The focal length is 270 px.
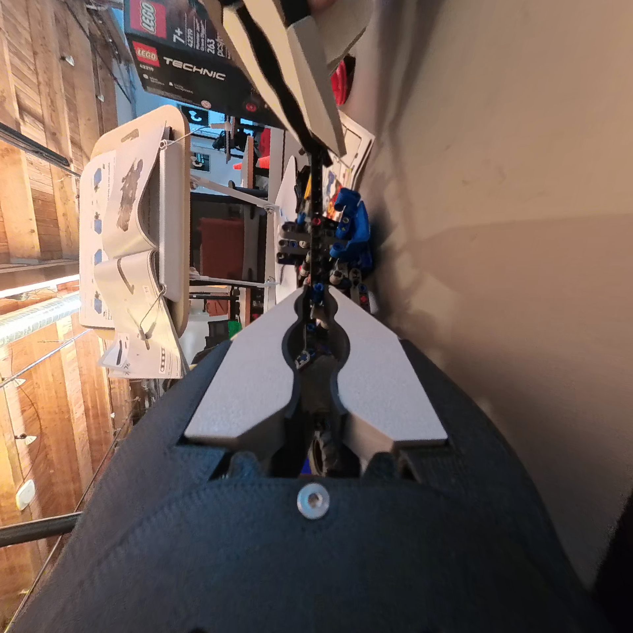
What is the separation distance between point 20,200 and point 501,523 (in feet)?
17.442

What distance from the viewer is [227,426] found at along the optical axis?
66 mm

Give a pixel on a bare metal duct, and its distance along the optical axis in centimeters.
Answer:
[37, 318], 277.6 centimeters

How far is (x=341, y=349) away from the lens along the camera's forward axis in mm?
98

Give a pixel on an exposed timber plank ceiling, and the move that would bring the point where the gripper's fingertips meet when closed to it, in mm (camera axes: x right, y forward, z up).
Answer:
(41, 206), offset (-4134, 3834, 1634)

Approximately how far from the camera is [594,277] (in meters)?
0.079

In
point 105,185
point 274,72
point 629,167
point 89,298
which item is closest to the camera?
point 629,167

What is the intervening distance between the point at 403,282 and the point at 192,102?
351 millimetres

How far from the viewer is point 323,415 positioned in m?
0.149

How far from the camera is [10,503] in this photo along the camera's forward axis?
304.6cm

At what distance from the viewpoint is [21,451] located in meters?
3.353

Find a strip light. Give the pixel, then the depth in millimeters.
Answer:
(37, 286), 2687 millimeters

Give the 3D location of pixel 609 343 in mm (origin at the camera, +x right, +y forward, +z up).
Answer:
(83, 76, -8)

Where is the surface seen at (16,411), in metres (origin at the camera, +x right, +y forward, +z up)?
(-3.779, 3.343, -1.201)

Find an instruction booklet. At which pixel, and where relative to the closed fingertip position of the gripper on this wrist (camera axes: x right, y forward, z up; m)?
(134,240), offset (-0.241, 0.199, 0.085)

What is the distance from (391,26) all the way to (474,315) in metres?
0.198

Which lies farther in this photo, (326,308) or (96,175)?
(96,175)

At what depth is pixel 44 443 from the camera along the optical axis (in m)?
4.027

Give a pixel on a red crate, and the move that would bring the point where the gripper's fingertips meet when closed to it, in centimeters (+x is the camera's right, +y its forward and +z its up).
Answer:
(222, 243), offset (-50.9, 128.5, 38.0)

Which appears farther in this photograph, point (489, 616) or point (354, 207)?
point (354, 207)

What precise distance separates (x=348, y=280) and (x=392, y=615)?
0.153m

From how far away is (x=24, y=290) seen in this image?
2.417 meters
